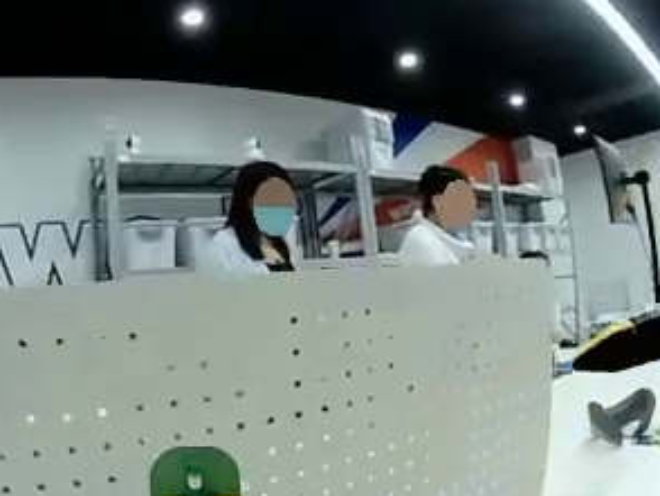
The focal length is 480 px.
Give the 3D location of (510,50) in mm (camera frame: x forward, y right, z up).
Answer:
(3629, 1648, 1646)

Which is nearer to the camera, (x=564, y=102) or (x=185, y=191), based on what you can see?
(x=185, y=191)

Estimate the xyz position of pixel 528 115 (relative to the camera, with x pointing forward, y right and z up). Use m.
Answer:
(4.744, 2.247, 1.413)

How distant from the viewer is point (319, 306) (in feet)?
1.284

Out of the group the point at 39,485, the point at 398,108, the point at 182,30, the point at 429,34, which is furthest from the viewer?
the point at 398,108

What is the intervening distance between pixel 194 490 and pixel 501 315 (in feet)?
1.632

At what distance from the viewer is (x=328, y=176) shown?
116.02 inches

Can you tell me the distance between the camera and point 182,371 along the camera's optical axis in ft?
1.046

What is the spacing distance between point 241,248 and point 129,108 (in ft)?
5.476

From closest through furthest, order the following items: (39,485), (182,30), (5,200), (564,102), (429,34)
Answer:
1. (39,485)
2. (5,200)
3. (182,30)
4. (429,34)
5. (564,102)

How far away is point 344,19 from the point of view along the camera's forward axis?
3055 millimetres

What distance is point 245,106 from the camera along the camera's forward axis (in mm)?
3237

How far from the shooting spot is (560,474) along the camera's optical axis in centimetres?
71.3

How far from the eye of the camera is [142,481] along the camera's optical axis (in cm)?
29.1

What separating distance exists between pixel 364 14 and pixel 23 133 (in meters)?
2.372

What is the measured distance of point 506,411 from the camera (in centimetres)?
53.5

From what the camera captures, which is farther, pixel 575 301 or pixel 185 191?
pixel 575 301

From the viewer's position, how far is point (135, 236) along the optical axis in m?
2.104

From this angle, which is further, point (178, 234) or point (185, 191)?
point (185, 191)

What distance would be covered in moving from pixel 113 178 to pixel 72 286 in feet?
6.252

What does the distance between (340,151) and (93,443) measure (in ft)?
9.815

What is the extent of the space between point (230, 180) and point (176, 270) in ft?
2.573

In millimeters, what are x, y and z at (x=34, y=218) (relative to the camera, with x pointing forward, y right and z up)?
(2285, -1633, 187)
